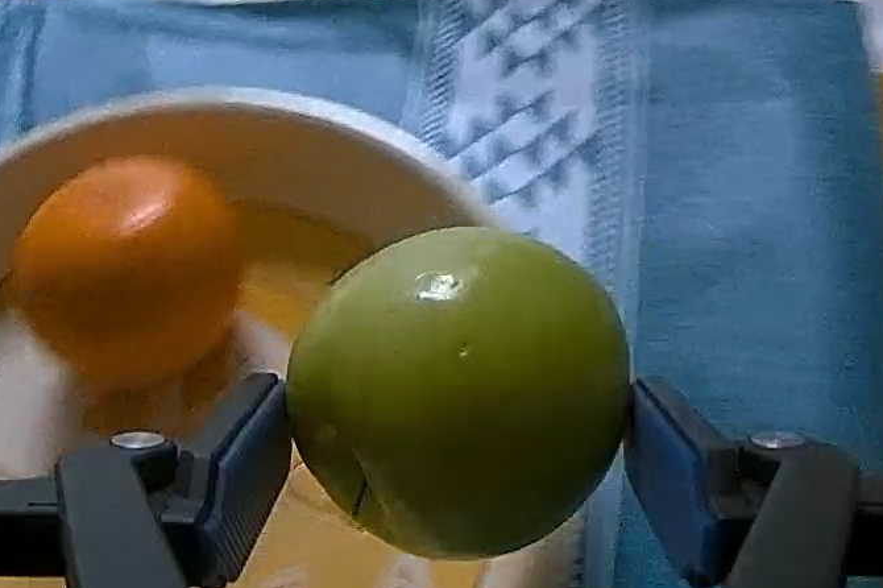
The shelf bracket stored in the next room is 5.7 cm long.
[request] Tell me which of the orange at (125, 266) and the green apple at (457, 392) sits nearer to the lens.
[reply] The green apple, I think.
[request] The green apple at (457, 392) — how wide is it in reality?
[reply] Looks like 1.9 inches.
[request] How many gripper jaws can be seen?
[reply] There are two gripper jaws.
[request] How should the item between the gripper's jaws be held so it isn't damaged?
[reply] Grip it gently but firmly around its sides so it doesn't bruise or slip.
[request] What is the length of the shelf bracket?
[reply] 5.7 cm
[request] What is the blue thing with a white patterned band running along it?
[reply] It is a piece of cloth, such as a tablecloth.
